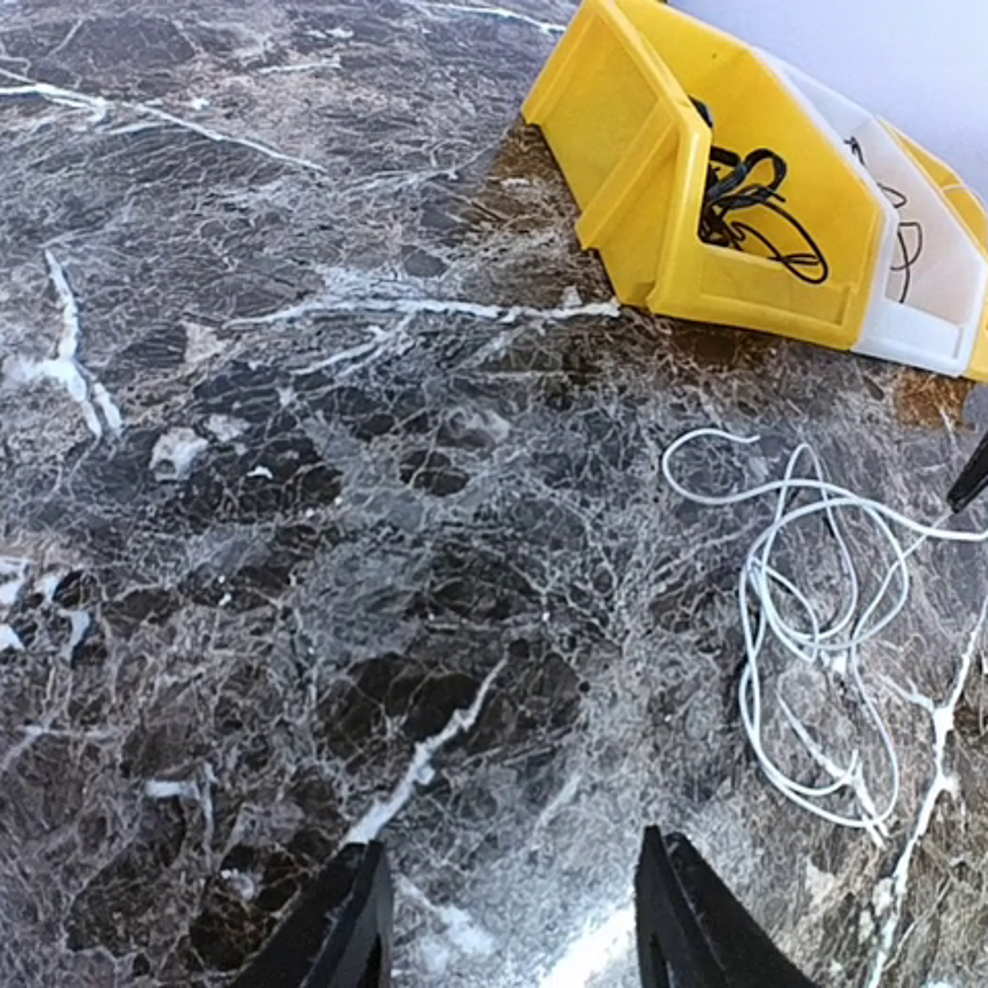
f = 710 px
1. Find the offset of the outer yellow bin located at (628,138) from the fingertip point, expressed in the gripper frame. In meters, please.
0.047 m right, 0.114 m up and 0.224 m forward, gripper frame.
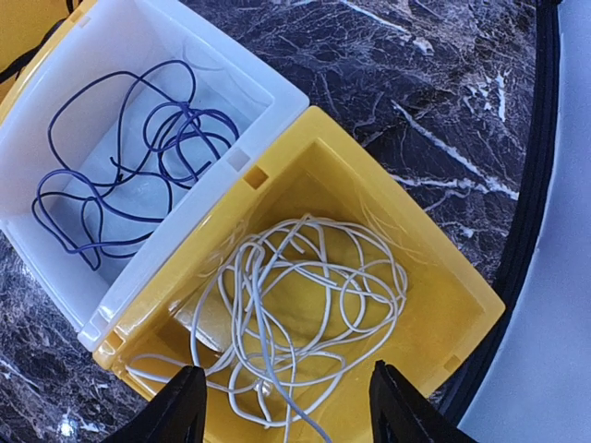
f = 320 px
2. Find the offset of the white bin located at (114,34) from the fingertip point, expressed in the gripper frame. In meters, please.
0.091 m left, 0.120 m up and 0.094 m forward, gripper frame.
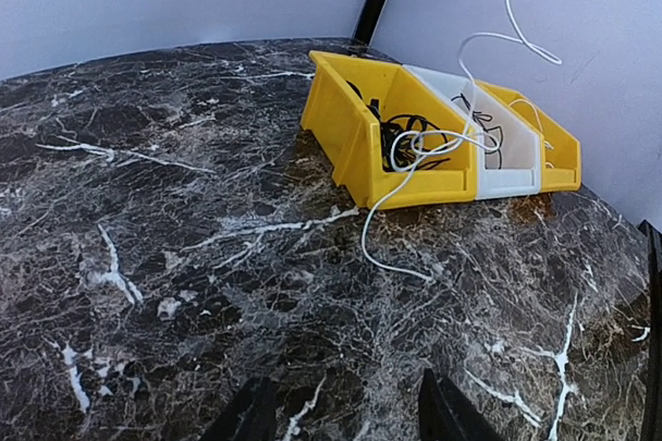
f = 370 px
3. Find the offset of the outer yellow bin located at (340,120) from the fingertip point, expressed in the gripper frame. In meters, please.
0.003 m left, 0.014 m up and 0.266 m forward, gripper frame.
